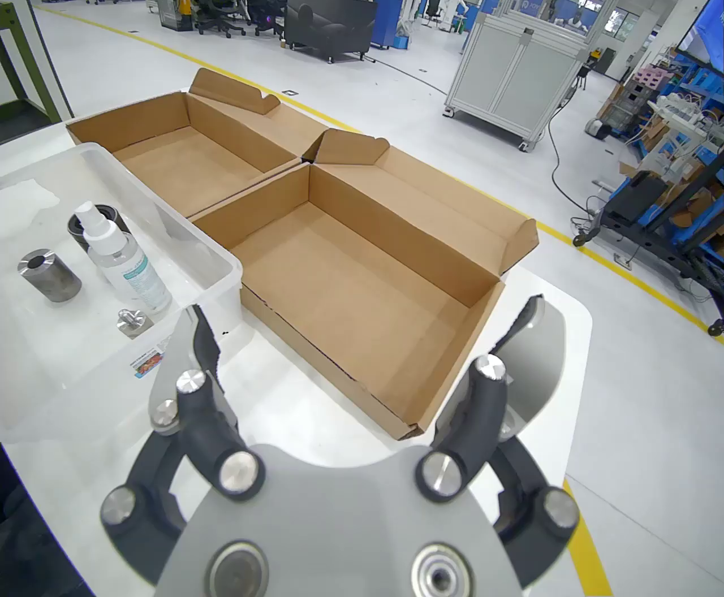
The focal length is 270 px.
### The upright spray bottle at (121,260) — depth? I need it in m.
0.24

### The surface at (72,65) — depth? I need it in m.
2.17

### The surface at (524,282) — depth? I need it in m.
0.44

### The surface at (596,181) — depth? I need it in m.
2.30

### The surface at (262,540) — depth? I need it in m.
0.05

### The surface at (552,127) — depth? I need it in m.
3.08

